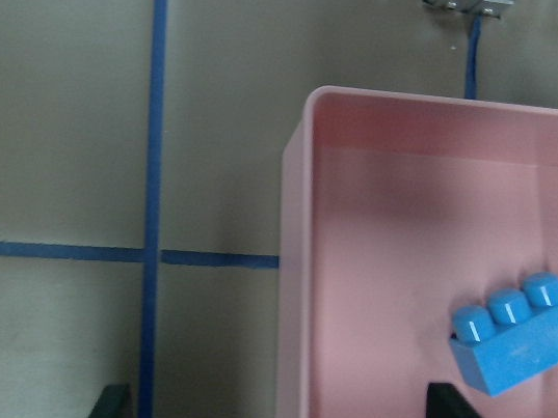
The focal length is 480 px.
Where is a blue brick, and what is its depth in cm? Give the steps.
Location: (526, 338)
Endpoints: (497, 293), (535, 374)
Size in the image = √((535 - 497)² + (374 - 293)²) = 89 px
Physical size ≈ 6.1 cm
Depth = focal length × physical size / size in the image = 480 × 6.1 / 89 = 32.9 cm
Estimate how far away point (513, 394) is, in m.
0.38
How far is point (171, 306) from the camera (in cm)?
34.6
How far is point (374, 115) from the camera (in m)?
0.29
